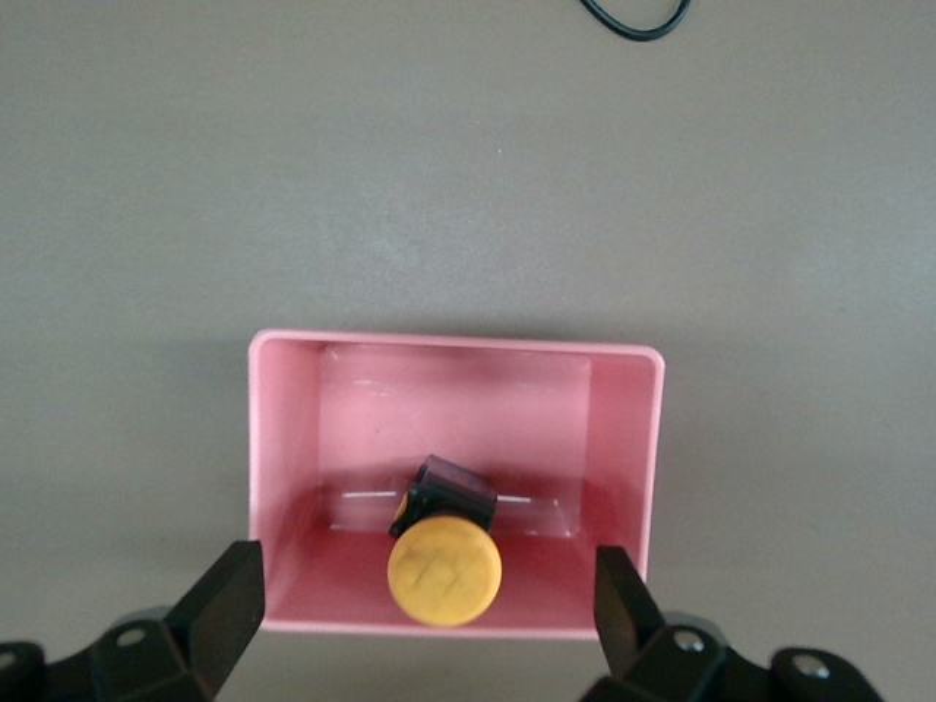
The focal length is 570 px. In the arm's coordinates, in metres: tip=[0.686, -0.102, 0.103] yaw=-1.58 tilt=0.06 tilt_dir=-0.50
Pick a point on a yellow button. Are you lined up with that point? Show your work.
Yellow button: at (443, 566)
Going straight down, the gripper lands at: (437, 517)
Error right in the picture ~ 0.002 m
Error up in the picture ~ -0.015 m
Picture right, in the arm's axes = (cos(yaw), sin(yaw)) = (cos(-1.58), sin(-1.58)) = (-0.009, -1.000)
Picture up, in the arm's axes = (-sin(yaw), cos(yaw)) = (1.000, -0.009)
Move = error right * picture right + error up * picture up = 0.002 * (-0.009, -1.000) + (-0.015) * (1.000, -0.009) = (-0.015, -0.002) m
New position = tip + move = (0.686, -0.102) + (-0.015, -0.002) = (0.671, -0.104) m
Distance to move = sqrt((-0.015)**2 + (-0.002)**2) = 0.015 m
Lined up (within 0.02 m)? 0.015 < 0.02, so yes
